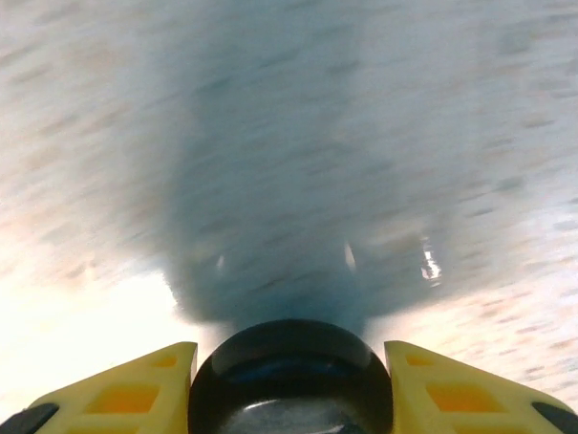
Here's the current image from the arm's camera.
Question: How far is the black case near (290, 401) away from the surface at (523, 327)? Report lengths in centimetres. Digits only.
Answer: 7.6

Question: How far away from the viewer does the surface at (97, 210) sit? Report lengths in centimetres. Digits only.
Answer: 9.0

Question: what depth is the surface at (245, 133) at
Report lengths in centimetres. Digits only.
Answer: 8.4

